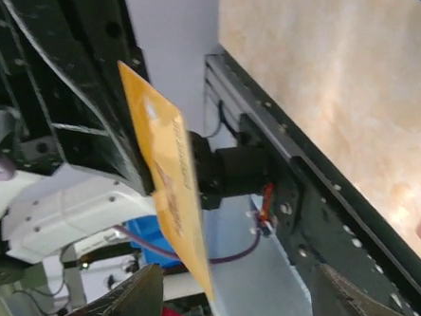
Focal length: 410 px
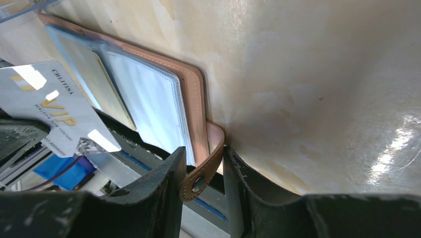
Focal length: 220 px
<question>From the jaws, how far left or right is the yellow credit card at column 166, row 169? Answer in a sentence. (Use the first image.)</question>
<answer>With respect to the gripper tips, the lateral displacement of the yellow credit card at column 166, row 169 is 3 cm left.</answer>
